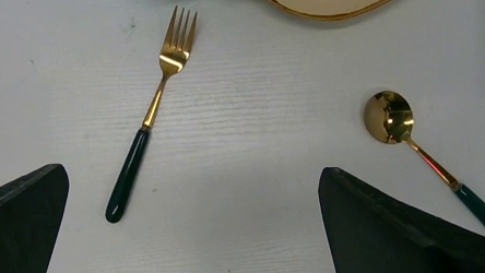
The dark handle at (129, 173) would vanish from the frame earliest under a pan in which direction, right or left? right
To tow the dark handle further from the centre of the photo, which side of it should the rope be tied to, left or right? left
